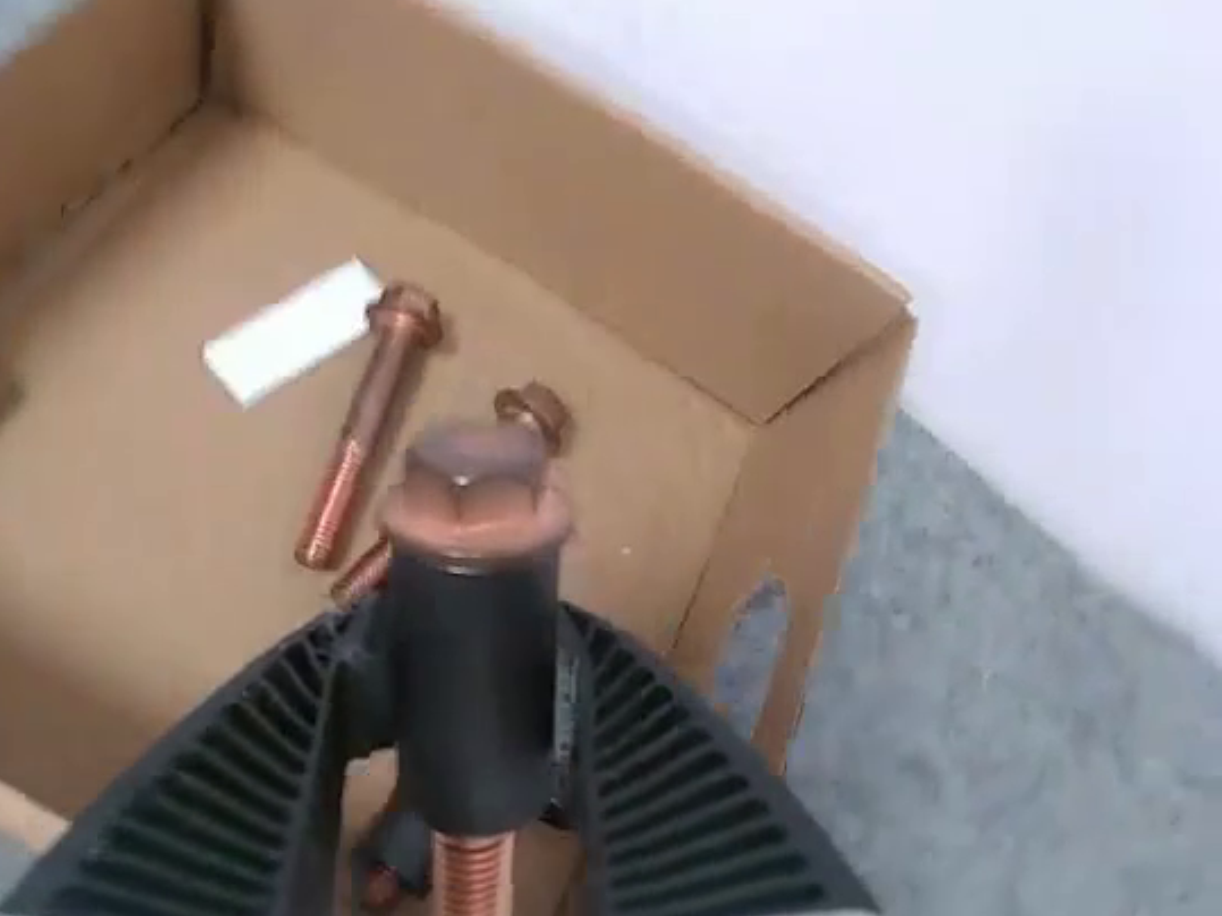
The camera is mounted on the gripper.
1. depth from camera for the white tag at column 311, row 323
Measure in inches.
10.3 in
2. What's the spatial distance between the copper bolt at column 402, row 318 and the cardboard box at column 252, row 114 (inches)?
3.0 in
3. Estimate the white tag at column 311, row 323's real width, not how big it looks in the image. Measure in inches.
0.7 in
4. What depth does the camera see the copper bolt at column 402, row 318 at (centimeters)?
25.3 cm
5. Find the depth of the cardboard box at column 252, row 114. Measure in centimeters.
27.8 cm
